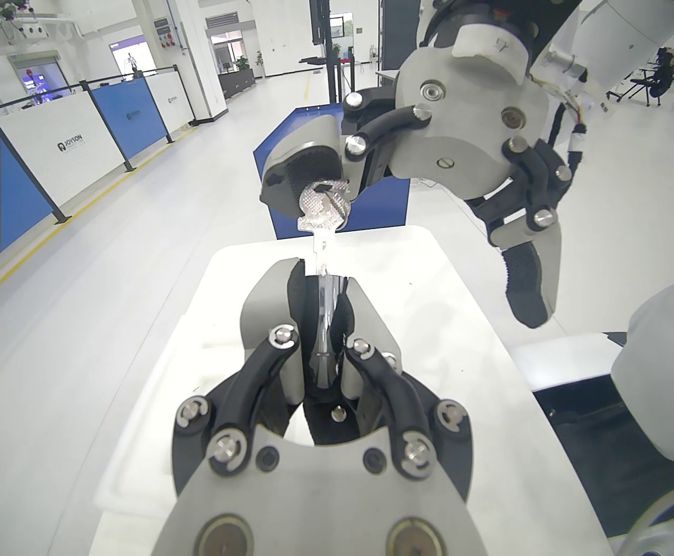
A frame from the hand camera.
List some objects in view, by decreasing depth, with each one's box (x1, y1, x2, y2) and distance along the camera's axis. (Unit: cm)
white partition panel: [146, 72, 194, 133]; 441.2 cm
blue partition panel: [92, 78, 166, 158]; 356.1 cm
blue partition panel: [253, 104, 409, 239]; 70.4 cm

